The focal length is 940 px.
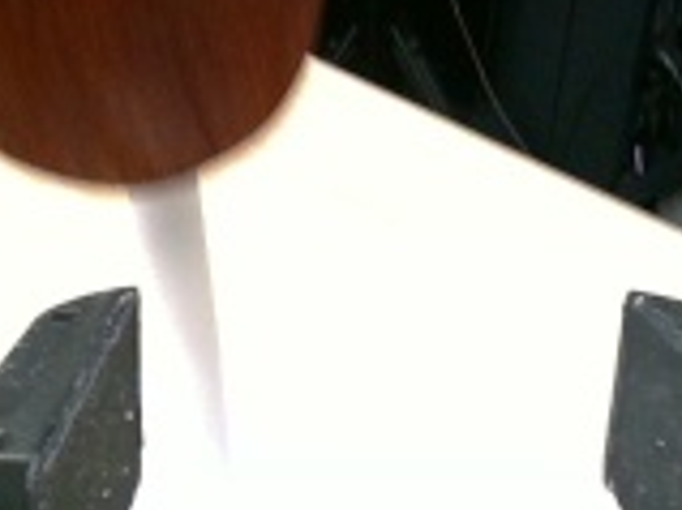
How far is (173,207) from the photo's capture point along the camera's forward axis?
0.237 m

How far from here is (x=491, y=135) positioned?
1.562m

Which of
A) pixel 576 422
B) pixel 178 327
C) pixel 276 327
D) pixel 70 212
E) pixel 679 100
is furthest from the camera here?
pixel 679 100

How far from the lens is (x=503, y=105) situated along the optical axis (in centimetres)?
152.0

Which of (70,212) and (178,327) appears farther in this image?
(70,212)

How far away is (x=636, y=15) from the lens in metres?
1.295

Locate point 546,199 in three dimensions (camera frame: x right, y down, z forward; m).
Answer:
(0.117, -0.032, 0.546)

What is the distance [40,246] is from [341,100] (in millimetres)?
230

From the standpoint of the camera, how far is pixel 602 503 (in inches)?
15.01

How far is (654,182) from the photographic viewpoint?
1527mm

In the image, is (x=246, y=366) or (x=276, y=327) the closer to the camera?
(x=246, y=366)

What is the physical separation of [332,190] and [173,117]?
369mm

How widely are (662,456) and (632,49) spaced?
4.327ft

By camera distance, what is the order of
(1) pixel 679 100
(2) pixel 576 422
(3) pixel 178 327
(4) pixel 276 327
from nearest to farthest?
(3) pixel 178 327, (2) pixel 576 422, (4) pixel 276 327, (1) pixel 679 100

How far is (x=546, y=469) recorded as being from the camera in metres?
0.394

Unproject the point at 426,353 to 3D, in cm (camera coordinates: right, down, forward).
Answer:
(4.0, 4.8, 44.9)

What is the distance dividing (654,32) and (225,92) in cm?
129.4

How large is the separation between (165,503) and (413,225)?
0.749 feet

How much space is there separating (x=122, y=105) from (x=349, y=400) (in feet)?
0.810

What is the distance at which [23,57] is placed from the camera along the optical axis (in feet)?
0.576

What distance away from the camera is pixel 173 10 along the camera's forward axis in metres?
0.177

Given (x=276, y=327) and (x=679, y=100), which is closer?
(x=276, y=327)

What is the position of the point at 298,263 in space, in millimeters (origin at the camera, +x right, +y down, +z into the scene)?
(-24, 5, 501)
